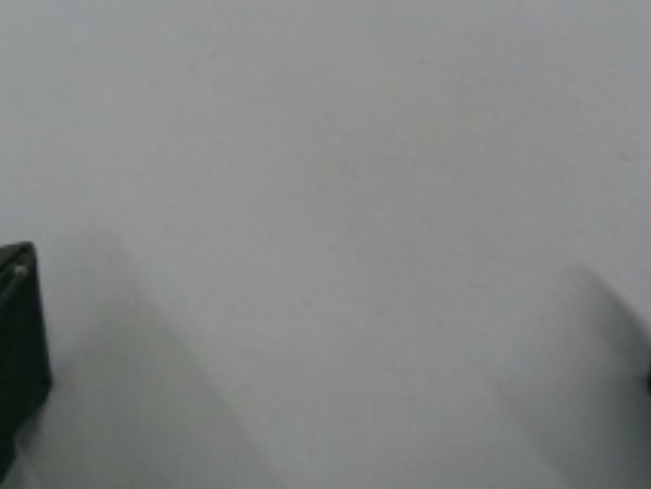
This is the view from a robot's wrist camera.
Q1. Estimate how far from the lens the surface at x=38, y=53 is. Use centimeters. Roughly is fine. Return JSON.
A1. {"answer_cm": 12}

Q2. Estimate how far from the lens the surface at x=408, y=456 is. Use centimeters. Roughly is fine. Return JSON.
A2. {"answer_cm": 10}

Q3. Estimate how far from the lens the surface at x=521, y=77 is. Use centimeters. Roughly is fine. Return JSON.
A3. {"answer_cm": 13}

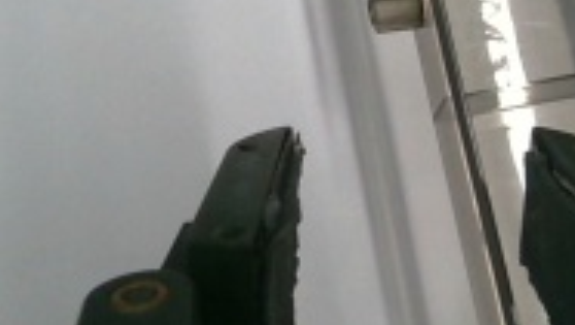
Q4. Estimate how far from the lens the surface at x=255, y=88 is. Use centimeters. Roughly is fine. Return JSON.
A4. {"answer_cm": 19}

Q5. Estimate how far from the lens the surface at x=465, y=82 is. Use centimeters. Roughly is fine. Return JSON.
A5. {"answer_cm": 19}

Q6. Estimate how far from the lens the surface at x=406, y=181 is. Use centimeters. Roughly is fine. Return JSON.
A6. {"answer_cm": 18}

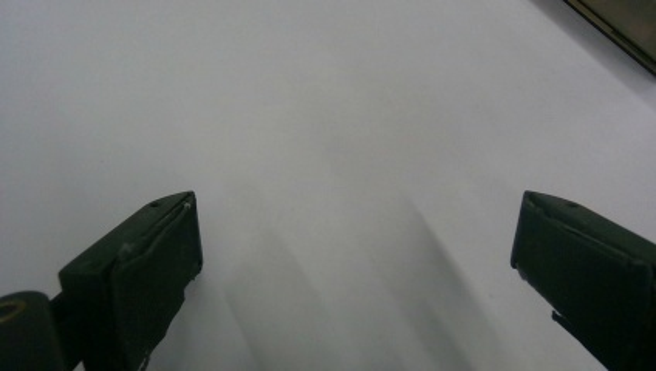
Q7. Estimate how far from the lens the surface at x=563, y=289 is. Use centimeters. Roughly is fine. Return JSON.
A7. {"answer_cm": 7}

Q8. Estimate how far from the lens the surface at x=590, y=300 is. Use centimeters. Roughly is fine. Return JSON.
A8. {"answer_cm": 7}

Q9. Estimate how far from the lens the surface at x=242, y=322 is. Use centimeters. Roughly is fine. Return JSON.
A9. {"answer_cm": 11}

